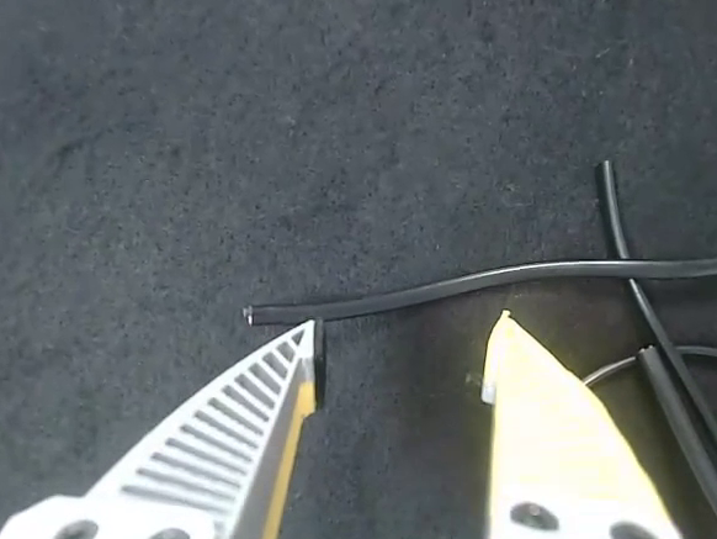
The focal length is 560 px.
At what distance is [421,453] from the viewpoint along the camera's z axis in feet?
0.521

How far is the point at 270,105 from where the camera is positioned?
164 millimetres

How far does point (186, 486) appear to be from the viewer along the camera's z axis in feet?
0.269

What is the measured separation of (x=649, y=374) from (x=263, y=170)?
0.122m

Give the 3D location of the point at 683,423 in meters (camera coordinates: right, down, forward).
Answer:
(0.086, 0.041, 0.153)

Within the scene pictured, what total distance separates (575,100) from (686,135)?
3.1cm

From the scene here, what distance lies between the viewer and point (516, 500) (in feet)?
0.252

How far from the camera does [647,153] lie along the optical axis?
0.156 metres

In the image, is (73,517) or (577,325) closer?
(73,517)

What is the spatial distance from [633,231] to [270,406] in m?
0.112

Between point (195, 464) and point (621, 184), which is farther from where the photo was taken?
point (621, 184)

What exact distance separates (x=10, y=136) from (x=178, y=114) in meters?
0.053

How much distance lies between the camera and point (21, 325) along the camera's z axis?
0.168 meters

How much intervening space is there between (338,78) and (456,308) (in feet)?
0.247

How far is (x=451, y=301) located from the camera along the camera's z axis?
6.26 inches

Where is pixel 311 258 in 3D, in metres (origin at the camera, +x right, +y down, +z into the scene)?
(-0.014, -0.003, 0.162)

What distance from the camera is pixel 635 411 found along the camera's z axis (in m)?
0.155

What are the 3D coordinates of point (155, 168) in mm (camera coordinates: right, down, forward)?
(-61, -30, 166)

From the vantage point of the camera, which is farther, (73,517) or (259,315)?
(259,315)

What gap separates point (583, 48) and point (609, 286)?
0.067m

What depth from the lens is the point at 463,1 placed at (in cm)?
16.0
